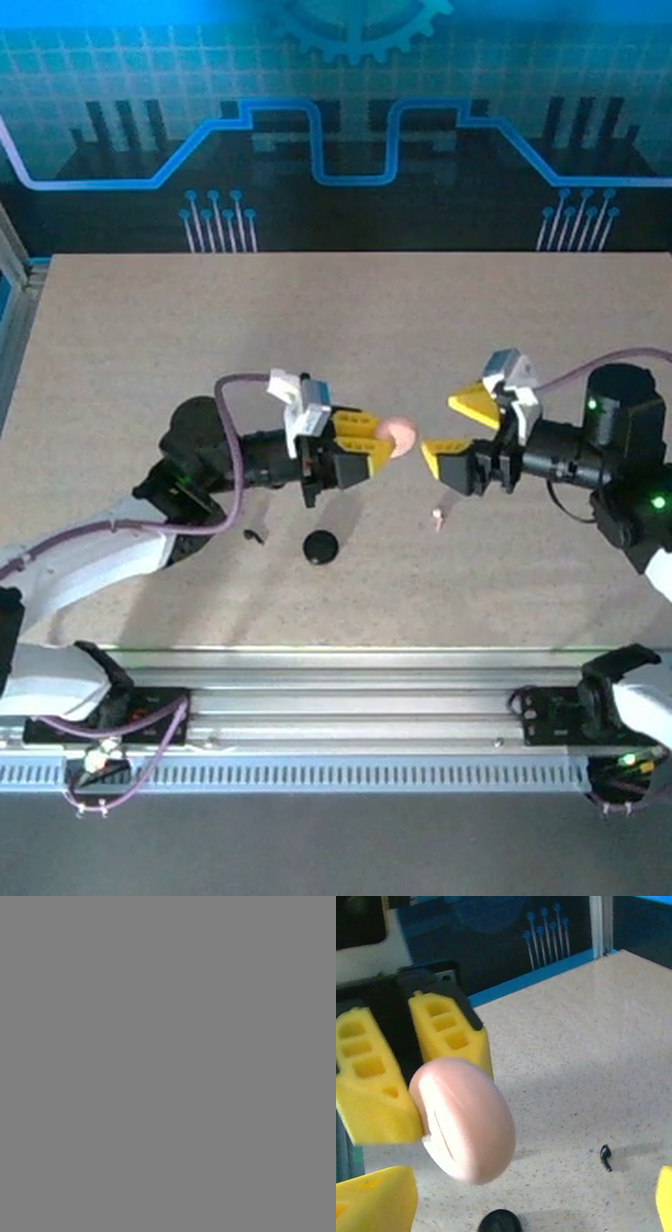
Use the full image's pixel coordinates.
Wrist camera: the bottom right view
Q1. Answer this for the image: the spot at pixel (610, 1189) closer to the camera than the spot at pixel (612, 922)?
A1. Yes.

Q2. Report the depth value at the spot at pixel (553, 991). Report lengths in mm. Just the number.
A2. 757

Q3. Quick one: the spot at pixel (343, 941) or the black earbud at (605, 1156), which is farther out from the camera?
A3. black earbud at (605, 1156)

Q4. does the camera sit more than 50 mm from the spot at pixel (492, 1169)
A4. Yes.

Q5. How far away from the viewer does the spot at pixel (645, 1019) sit, in mm? Just the number.
A5. 609

Q6. For this image, determine the depth of the spot at pixel (379, 1161). Report lengths in mm. Just the number.
A6. 493

